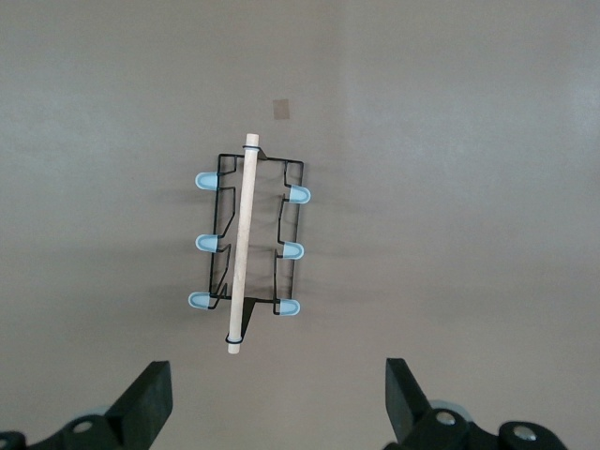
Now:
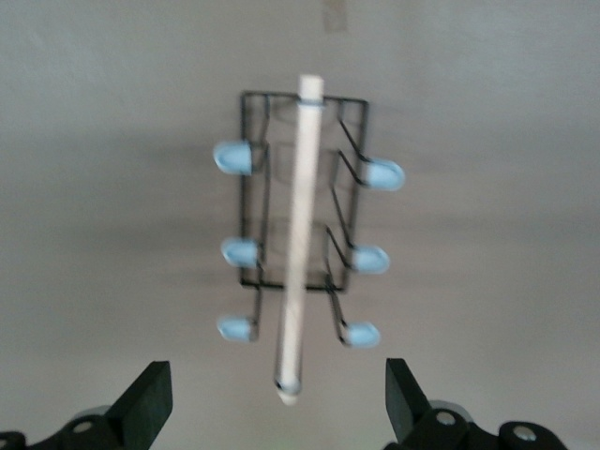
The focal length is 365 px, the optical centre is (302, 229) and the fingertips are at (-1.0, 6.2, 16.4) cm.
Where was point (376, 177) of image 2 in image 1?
[294, 195]
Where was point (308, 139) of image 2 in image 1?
[248, 167]
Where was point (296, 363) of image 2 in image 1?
[239, 318]
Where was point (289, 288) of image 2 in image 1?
[235, 260]
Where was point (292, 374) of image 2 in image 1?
[235, 328]
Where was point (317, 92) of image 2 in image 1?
[255, 141]
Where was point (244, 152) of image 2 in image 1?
[214, 177]
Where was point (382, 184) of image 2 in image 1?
[297, 198]
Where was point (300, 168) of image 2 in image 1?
[244, 184]
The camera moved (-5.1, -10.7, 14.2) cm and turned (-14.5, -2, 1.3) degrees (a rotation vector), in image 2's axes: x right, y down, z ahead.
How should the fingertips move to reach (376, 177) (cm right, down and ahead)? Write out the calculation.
In image 1: (294, 195)
Lens distortion: small
With the camera's turn undone = (294, 195) rotated by (14.5, 2, -1.3) degrees = (305, 98)
Shift in y = 98 - 177 = -79 px
Pixels from centre = 98 - 229 = -131 px
Depth = (focal length × move down - pixels from centre × move ahead) / shift = (365 × (-10.7) - (-131) × 14.2) / (-79) = (-3905.5 - (-1860.2)) / (-79) = -2045.3 / (-79) = 25.9 cm
Right of the camera = (x - centre x) × depth / focal length = (376 - 302) × 25.9 / 365 = 5.3 cm
Down from the camera = (y - centre y) × depth / focal length = (177 - 229) × 25.9 / 365 = -3.7 cm
From the fingertips = (right, down, depth) - fingertips = (5.3, -3.7, 25.9) - (-1.0, 6.2, 16.4) = (6.3, -9.9, 9.5) cm
Is that point where the fingertips would close? no
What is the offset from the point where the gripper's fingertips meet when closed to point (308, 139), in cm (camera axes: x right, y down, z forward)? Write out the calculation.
In image 1: (248, 167)
Lens distortion: small
With the camera's turn undone = (248, 167) rotated by (14.5, 2, -1.3) degrees = (255, 67)
Shift in y = 67 - 139 = -72 px
Pixels from centre = 67 - 229 = -162 px
Depth = (focal length × move down - pixels from centre × move ahead) / shift = (365 × (-10.7) - (-162) × 14.2) / (-72) = (-3905.5 - (-2300.4)) / (-72) = -1605.1 / (-72) = 22.3 cm
Right of the camera = (x - centre x) × depth / focal length = (308 - 302) × 22.3 / 365 = 0.4 cm
Down from the camera = (y - centre y) × depth / focal length = (139 - 229) × 22.3 / 365 = -5.5 cm
From the fingertips = (right, down, depth) - fingertips = (0.4, -5.5, 22.3) - (-1.0, 6.2, 16.4) = (1.4, -11.7, 5.9) cm
Is that point where the fingertips would close? no
